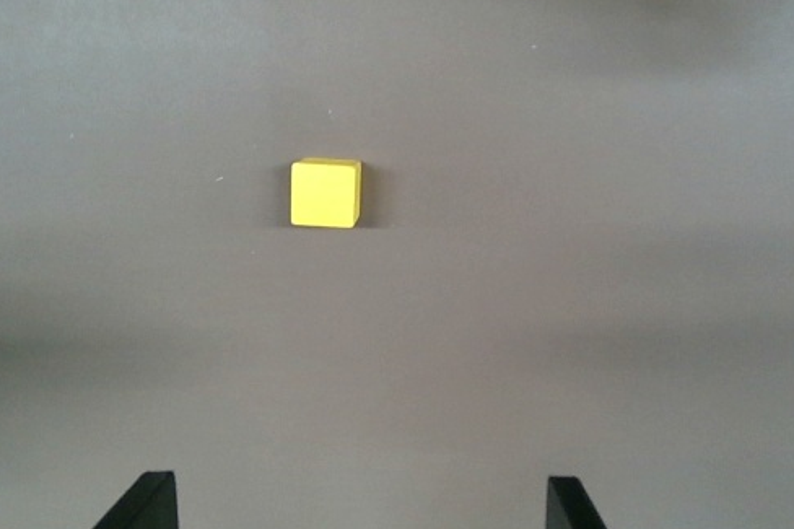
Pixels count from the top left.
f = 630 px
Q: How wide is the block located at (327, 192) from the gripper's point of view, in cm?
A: Roughly 5.6 cm
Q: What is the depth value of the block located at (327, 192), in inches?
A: Roughly 19.5 in
